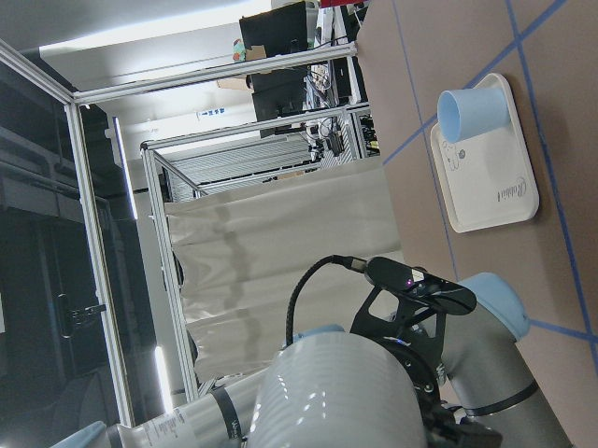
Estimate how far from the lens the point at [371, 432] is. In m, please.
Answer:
0.202 meters.
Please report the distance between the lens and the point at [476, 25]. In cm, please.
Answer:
66.5 centimeters.
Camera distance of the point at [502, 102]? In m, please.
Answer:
0.613 meters.
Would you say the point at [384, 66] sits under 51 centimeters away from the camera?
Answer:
No.
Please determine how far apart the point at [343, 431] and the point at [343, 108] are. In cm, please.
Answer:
191.9 centimeters.
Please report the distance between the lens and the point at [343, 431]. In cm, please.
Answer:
19.9 centimeters.
